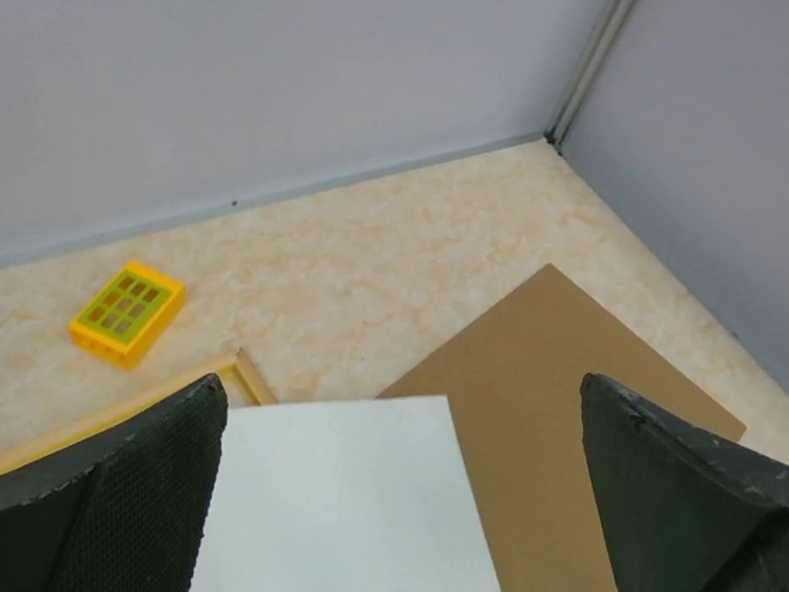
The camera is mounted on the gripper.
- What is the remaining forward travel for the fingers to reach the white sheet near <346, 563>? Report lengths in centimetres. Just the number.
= 8.9
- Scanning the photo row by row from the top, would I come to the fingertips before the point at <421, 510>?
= yes
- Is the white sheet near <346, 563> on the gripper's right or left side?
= left
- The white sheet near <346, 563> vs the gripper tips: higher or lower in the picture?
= lower
